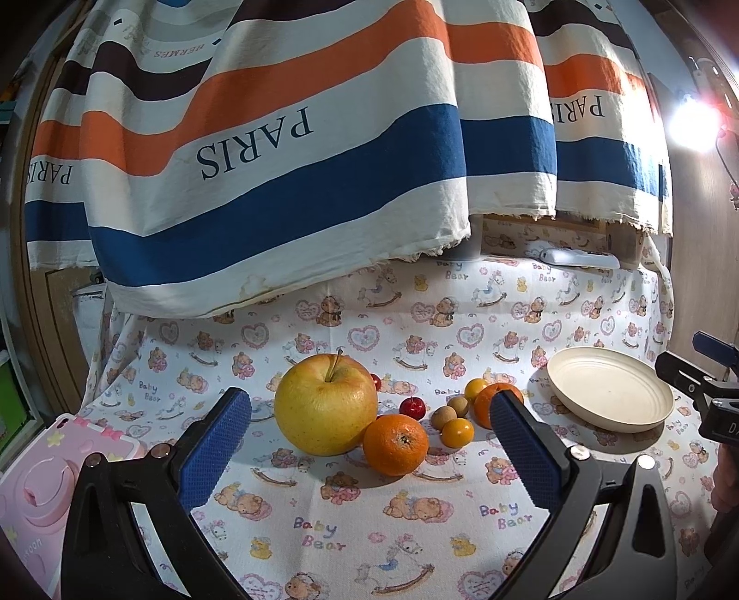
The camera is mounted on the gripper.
Using depth, how far is the orange @ (395, 443) from the big yellow apple @ (326, 404)? Use a full sentence.
A straight line from the orange @ (395, 443) to the big yellow apple @ (326, 404) would be 0.057 metres long.
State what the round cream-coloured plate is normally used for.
serving or holding food
Depth check: which is nearer the camera, the orange @ (395, 443) or pixel (252, 288)? Use a full sentence.
Between the orange @ (395, 443) and pixel (252, 288), the lens is nearest to the orange @ (395, 443).
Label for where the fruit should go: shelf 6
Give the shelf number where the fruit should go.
shelf 6
I'd like the distance from the camera to the big yellow apple @ (326, 404). Use a full sentence.
The camera sees the big yellow apple @ (326, 404) at a depth of 0.195 metres.
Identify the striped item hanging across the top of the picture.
a fabric curtain
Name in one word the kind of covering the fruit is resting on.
tablecloth
What's the distance between pixel (391, 377) and pixel (311, 428)? Use a full sentence.
A string stretched from pixel (391, 377) to pixel (311, 428) would measure 0.155 metres.
